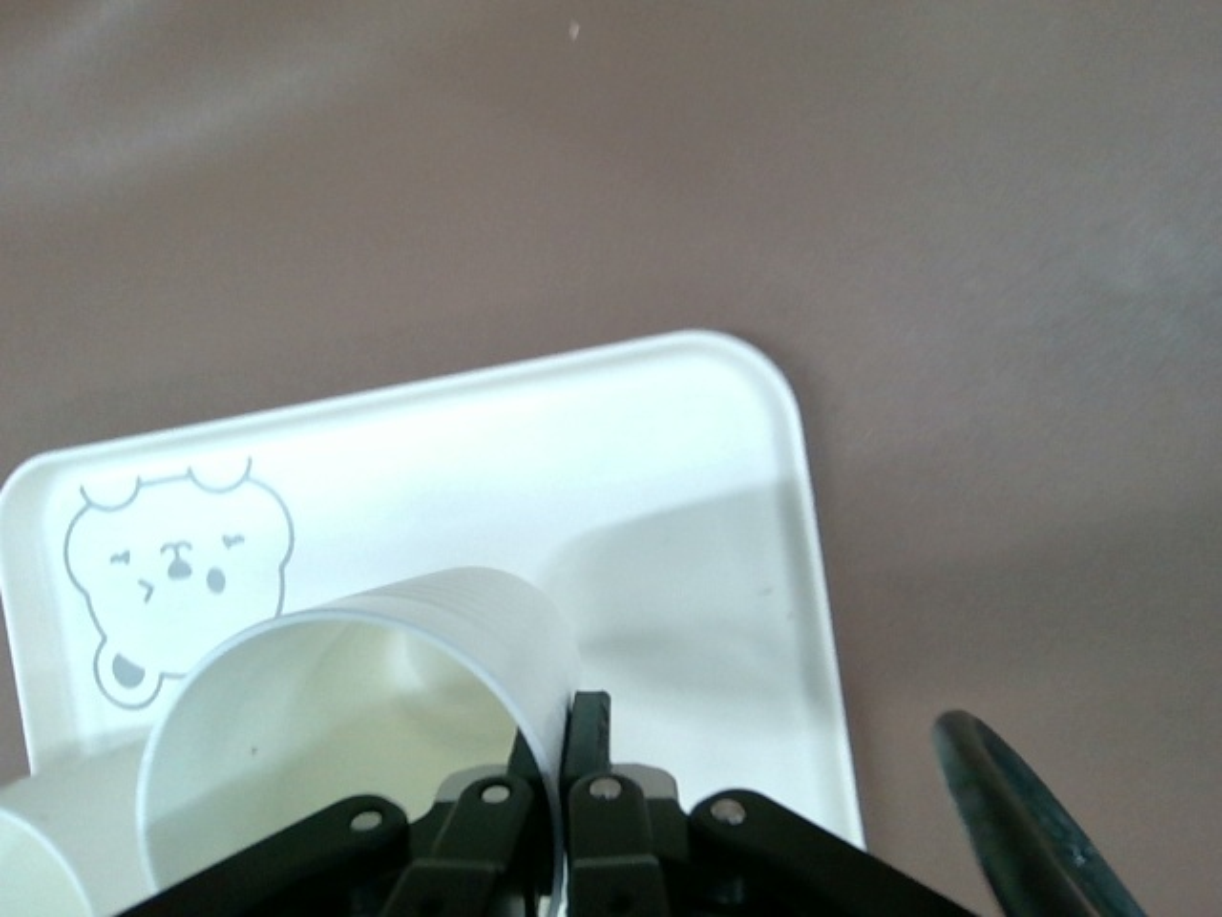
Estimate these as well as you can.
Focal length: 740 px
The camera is ten inches above the table.
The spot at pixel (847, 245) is zero inches above the table.
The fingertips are three inches off the table.
